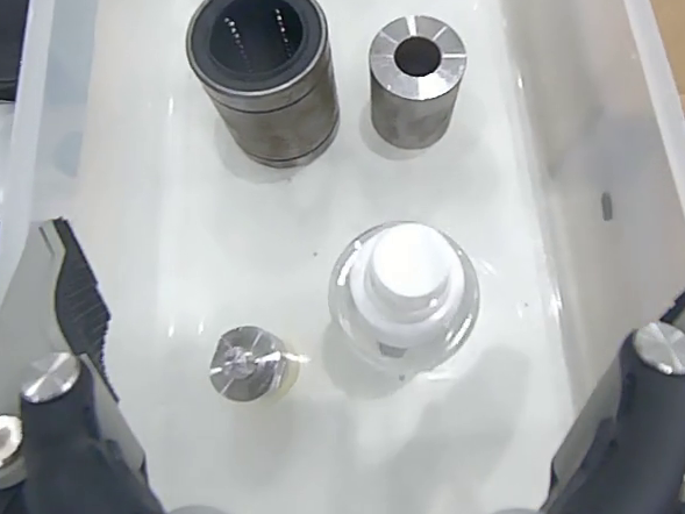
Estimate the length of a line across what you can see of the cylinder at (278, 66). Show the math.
Actual size: about 4.6 cm
Endpoints: (215, 104), (328, 37)
Apparent size = sqrt((328 - 215)^2 + (104 - 37)^2) = 131 px
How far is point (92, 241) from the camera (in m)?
0.243
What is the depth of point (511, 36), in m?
0.277
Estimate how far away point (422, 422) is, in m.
0.223
